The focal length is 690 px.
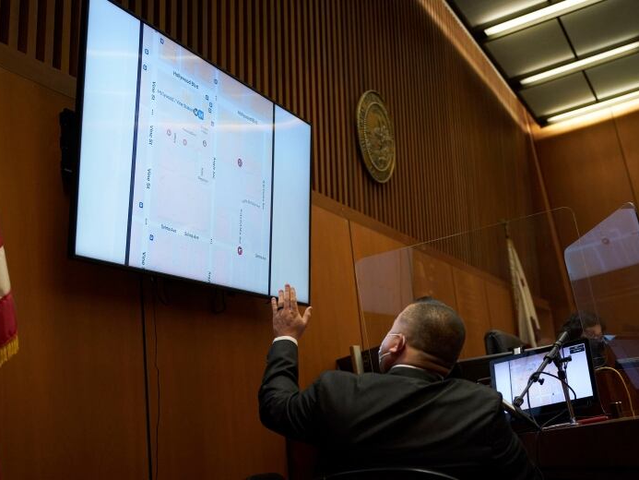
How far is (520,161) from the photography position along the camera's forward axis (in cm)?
899

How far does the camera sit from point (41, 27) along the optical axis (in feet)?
8.50

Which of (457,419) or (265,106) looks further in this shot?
(265,106)

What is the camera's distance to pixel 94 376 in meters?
2.42

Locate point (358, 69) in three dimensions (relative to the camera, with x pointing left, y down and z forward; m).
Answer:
(-0.29, -1.26, 5.11)

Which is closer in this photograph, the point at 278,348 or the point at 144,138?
the point at 278,348

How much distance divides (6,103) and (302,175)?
5.05 ft

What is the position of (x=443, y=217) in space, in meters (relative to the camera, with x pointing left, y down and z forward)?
(-1.09, -0.20, 6.07)

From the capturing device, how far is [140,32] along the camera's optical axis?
2.64 m

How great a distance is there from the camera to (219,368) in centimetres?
300

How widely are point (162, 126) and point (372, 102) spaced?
273 centimetres

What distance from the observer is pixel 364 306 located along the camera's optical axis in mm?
4144

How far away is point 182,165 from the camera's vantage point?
8.92ft

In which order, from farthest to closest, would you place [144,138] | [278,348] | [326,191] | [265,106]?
[326,191], [265,106], [144,138], [278,348]

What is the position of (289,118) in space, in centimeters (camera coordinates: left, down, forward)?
(15, -61, 349)

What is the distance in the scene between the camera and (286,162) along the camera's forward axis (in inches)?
133

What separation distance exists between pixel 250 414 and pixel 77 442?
96 cm

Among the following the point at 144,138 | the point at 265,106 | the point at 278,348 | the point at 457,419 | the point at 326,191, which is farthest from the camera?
the point at 326,191

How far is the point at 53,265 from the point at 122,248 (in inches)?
9.5

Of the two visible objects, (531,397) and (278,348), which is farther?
(531,397)

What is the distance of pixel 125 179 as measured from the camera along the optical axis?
2.47 metres

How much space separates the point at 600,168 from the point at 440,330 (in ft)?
25.8

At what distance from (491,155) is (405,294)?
409 centimetres
